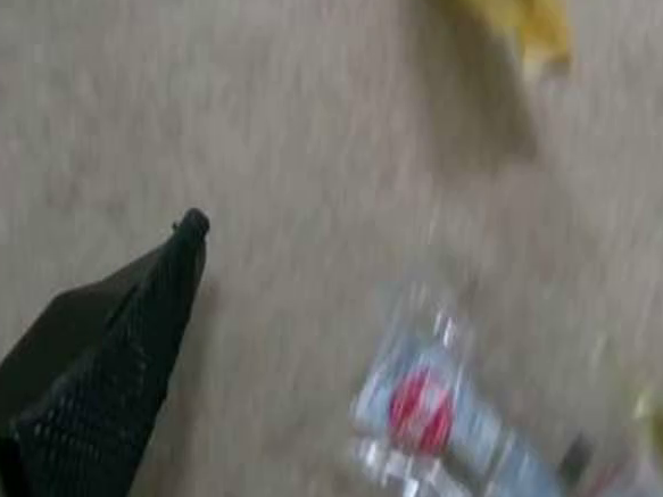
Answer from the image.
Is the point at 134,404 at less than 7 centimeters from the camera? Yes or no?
No

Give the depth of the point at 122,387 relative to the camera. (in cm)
9.2

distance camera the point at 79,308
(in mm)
96

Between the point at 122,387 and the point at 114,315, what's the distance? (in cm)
0.9

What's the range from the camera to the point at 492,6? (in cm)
16.8

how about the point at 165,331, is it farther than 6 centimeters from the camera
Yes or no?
Yes

